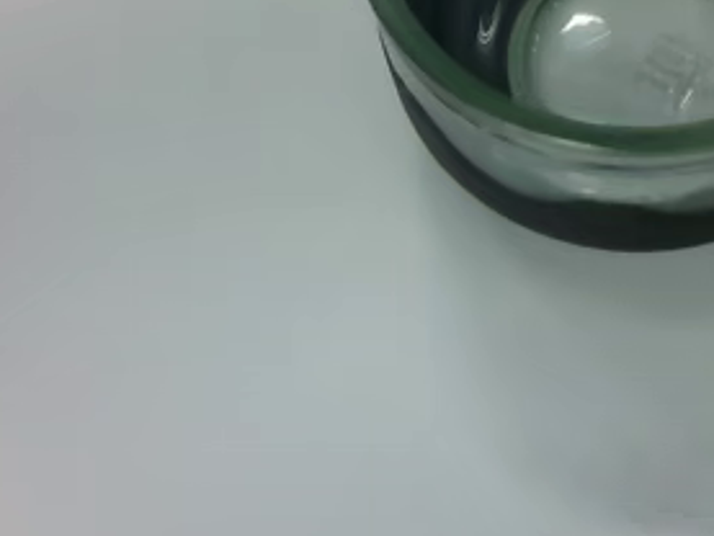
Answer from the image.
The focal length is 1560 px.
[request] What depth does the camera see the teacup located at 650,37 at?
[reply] Somewhere near 0.240 metres.
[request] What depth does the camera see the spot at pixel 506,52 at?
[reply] Somewhere near 0.239 metres.
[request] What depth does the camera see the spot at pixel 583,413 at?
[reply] Somewhere near 0.222 metres.
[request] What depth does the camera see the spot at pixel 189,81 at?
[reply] Somewhere near 0.251 metres.
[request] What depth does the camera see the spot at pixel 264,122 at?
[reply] Somewhere near 0.246 metres.
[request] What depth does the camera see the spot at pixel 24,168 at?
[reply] Somewhere near 0.250 metres.
